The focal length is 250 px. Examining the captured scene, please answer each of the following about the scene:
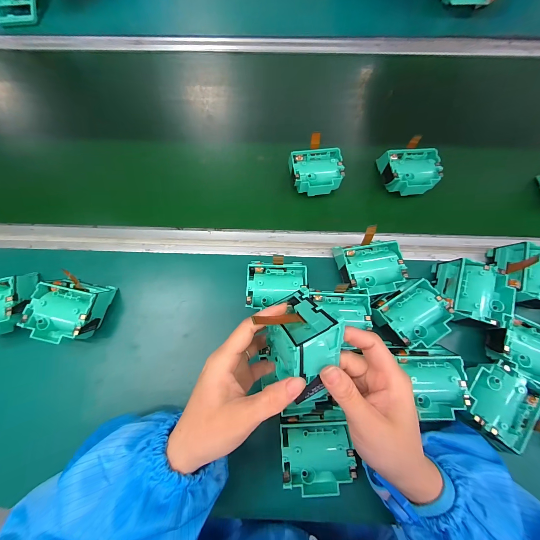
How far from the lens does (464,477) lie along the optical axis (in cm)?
21.2

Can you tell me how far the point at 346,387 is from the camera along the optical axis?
183 millimetres

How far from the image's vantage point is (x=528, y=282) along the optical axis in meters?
0.310

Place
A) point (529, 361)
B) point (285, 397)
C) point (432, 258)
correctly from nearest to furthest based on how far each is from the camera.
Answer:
point (285, 397) → point (529, 361) → point (432, 258)

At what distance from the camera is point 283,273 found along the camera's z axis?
0.317 meters

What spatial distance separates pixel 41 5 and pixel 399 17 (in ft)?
2.791

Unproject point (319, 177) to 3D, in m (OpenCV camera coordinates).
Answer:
(0.073, -0.134, 0.370)

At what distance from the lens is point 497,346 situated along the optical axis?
0.294m

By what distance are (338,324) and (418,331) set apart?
164mm

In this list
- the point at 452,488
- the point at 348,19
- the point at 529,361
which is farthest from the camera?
the point at 348,19

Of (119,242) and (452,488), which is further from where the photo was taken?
(119,242)

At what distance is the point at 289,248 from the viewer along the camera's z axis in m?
0.367

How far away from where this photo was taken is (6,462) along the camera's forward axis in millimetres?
537

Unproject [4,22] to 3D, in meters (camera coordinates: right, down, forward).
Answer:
(-0.552, -0.513, 0.527)

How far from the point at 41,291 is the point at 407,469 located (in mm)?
415

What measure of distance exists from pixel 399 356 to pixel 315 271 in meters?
0.142

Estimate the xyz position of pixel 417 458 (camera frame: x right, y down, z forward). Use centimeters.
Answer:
(10.8, 13.8, 18.6)

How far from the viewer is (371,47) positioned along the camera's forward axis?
1.705 feet

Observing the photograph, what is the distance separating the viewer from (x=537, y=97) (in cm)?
54.1

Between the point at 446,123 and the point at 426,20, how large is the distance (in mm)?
270

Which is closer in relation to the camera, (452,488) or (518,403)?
(452,488)

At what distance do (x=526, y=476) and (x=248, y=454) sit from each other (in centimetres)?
36.4

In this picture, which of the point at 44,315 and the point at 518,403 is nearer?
the point at 518,403
